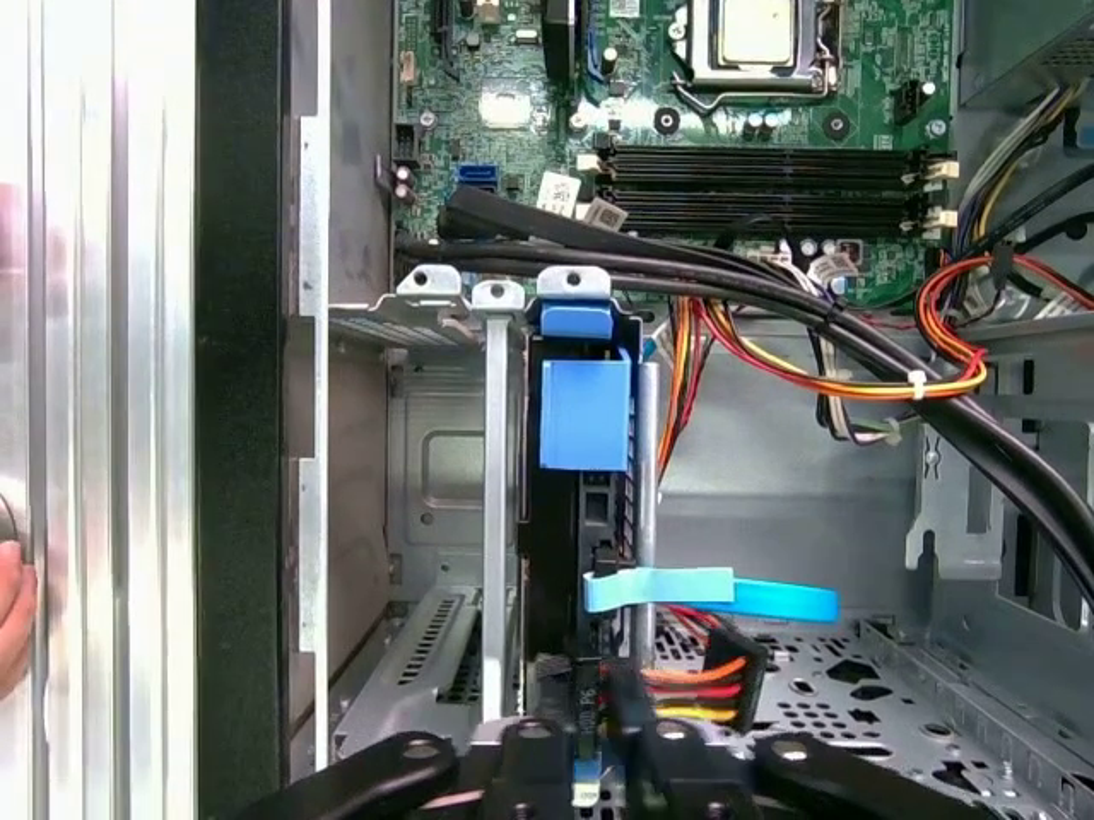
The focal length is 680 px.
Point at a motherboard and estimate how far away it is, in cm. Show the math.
Position in the image: (761, 128)
Endpoints: (395, 152), (947, 152)
Size in pixels = 947 - 395 = 552 px
Actual size ≈ 24.0 cm
Distance from the camera = focal length · actual size / size in pixels = 680 · 24.0 / 552 = 29.6 cm
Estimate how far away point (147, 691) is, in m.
0.33
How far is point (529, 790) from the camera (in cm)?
9.2
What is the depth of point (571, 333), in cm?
15.8
